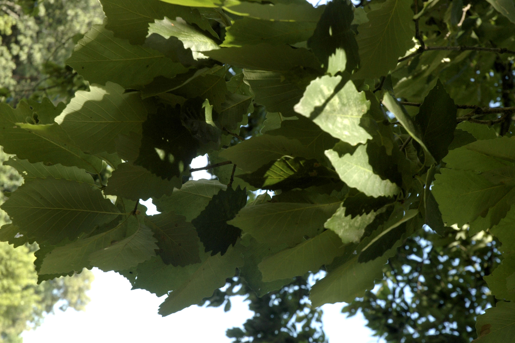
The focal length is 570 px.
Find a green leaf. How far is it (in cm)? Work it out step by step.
Pixel: (119, 60)
Opposite edges: (73, 52), (185, 71)
Size in pixels = √((185 − 73)² + (71 − 52)²) = 114 px
Actual size ≈ 12.8 cm
Depth = focal length × actual size ÷ size in pixels = 570 × 12.8 ÷ 114 = 64.0 cm
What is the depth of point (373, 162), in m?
0.531
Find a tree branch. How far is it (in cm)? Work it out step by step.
Pixel: (210, 166)
Opposite edges: (189, 171), (232, 162)
Size in pixels = √((232 − 189)² + (171 − 162)²) = 44 px
Actual size ≈ 5.2 cm
Depth = focal length × actual size ÷ size in pixels = 570 × 5.2 ÷ 44 = 67.4 cm
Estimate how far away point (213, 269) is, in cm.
69.2
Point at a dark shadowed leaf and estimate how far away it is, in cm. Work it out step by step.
Pixel: (219, 219)
Opposite edges: (207, 251), (238, 187)
Size in pixels = √((238 − 207)² + (251 − 187)²) = 71 px
Actual size ≈ 8.1 cm
Depth = focal length × actual size ÷ size in pixels = 570 × 8.1 ÷ 71 = 65.0 cm
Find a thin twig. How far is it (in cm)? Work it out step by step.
Pixel: (457, 49)
Opposite edges: (397, 60), (514, 51)
Size in pixels = √((514 − 397)² + (60 − 51)²) = 117 px
Actual size ≈ 18.0 cm
Depth = focal length × actual size ÷ size in pixels = 570 × 18.0 ÷ 117 = 87.7 cm
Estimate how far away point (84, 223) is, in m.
0.678
